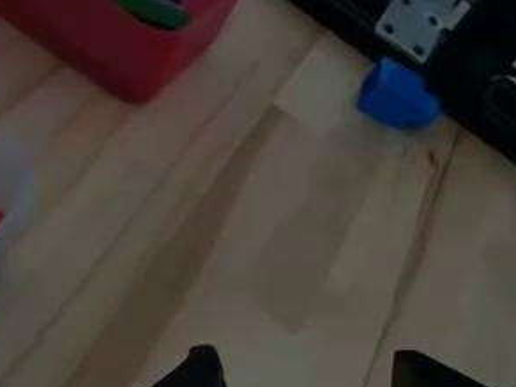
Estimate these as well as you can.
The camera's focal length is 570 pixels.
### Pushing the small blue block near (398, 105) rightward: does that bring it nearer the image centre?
no

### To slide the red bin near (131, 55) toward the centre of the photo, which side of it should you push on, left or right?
left

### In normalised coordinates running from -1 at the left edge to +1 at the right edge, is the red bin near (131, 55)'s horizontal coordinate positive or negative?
negative

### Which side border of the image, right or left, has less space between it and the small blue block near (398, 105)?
right

